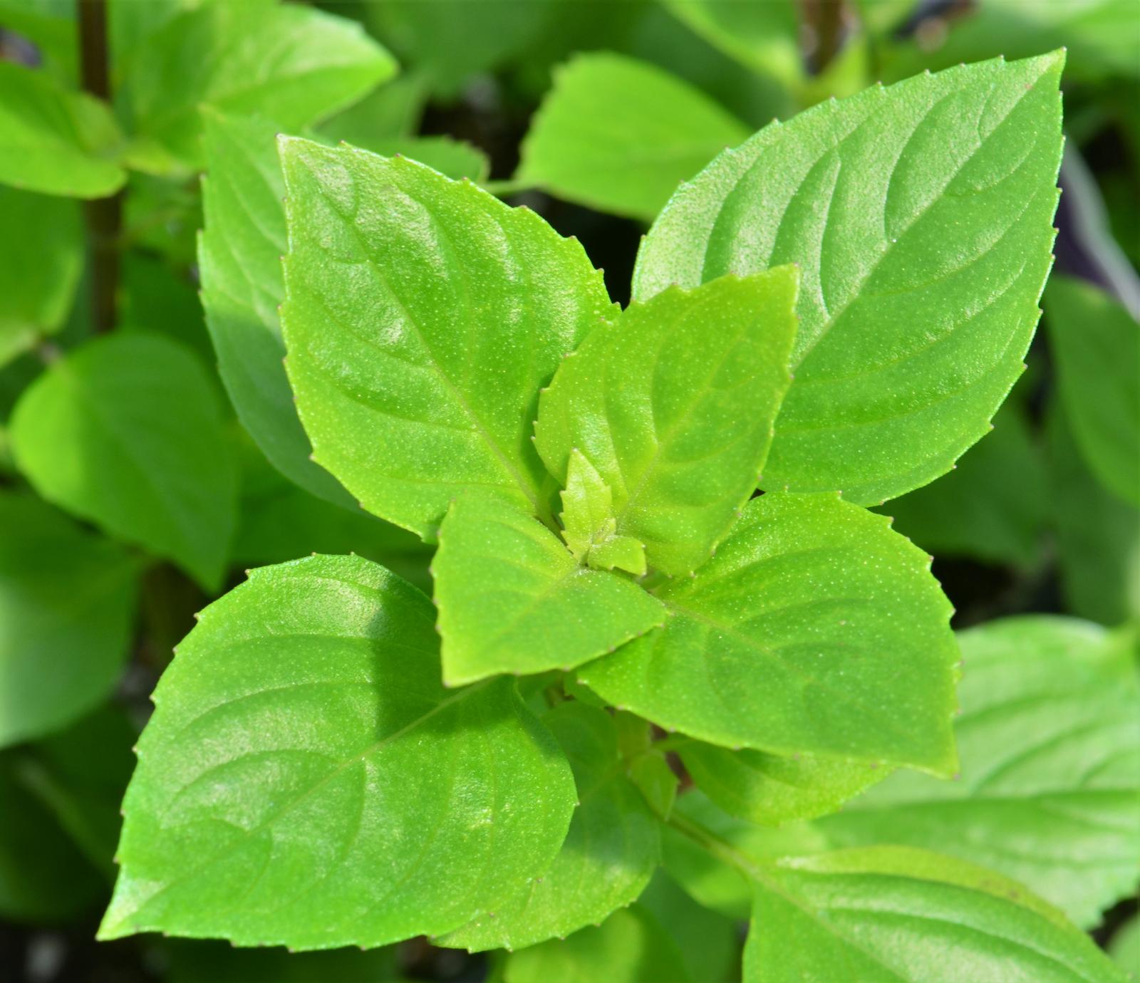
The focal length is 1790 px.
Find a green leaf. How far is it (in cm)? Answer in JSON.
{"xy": [330, 776], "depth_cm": 13.5}
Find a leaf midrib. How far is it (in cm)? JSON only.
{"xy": [299, 801], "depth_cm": 13.3}
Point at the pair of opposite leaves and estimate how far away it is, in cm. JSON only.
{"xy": [459, 419], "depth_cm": 14.4}
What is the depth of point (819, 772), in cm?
15.0
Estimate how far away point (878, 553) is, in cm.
13.7
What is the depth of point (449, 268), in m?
0.140
